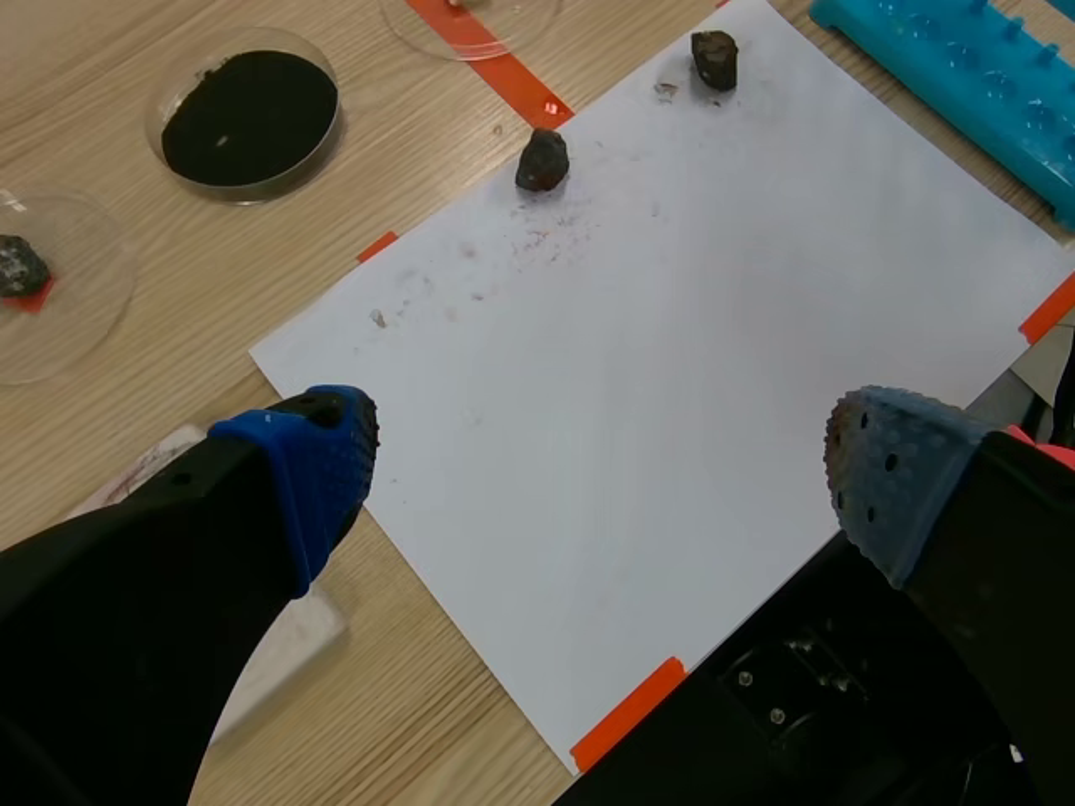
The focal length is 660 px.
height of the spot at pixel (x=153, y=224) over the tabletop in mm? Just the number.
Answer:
0
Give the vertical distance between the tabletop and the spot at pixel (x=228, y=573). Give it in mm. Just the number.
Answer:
168
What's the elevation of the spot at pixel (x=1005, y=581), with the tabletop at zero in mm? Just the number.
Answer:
171
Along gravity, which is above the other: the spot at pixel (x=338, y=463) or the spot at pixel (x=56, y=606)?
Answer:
spot at pixel (x=56, y=606)
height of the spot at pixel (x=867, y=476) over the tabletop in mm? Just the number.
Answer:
150
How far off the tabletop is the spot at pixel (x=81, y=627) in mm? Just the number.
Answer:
190
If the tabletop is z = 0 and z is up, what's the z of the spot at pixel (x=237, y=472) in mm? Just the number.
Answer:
171
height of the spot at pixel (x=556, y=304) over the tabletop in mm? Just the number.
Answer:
0
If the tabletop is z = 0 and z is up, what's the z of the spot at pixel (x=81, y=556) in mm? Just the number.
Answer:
192
